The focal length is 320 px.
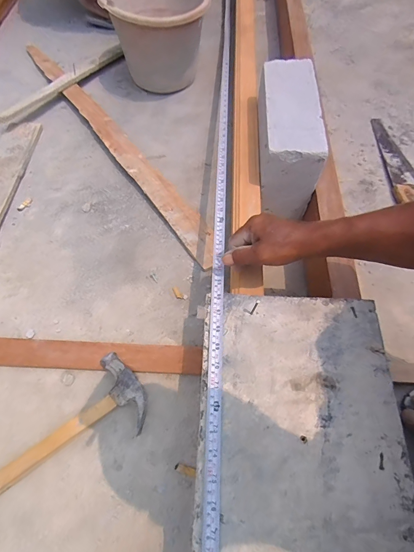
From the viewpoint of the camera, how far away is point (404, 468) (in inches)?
13.79

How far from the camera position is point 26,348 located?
54.4cm

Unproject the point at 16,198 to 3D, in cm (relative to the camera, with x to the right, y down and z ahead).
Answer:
(-44.0, -17.7, 74.6)

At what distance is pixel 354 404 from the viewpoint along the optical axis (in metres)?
0.386

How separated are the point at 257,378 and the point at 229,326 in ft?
0.255

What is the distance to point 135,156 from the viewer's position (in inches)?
30.46

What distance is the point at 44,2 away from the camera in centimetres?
125.7

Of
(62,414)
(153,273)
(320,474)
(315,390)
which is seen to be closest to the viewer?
(320,474)

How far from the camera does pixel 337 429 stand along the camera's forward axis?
37.2 centimetres

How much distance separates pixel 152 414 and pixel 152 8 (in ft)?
3.617

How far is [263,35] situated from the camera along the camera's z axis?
1.152 m

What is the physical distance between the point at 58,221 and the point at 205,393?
53.2 centimetres

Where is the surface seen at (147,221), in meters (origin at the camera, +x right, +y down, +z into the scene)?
(-0.133, -0.120, 0.717)

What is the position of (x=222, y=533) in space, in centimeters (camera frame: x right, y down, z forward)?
(1.6, 26.9, 31.9)

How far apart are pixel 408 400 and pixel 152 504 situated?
0.433m

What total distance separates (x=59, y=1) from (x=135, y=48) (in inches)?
27.02

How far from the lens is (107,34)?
1.145 metres

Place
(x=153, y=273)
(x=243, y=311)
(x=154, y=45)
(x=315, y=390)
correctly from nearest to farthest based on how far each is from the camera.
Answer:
(x=315, y=390)
(x=243, y=311)
(x=153, y=273)
(x=154, y=45)

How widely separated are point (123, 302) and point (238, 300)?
0.840 feet

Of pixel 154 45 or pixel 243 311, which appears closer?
pixel 243 311

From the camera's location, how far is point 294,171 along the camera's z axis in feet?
1.844

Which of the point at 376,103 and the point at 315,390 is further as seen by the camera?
the point at 376,103

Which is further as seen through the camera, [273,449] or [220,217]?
[220,217]
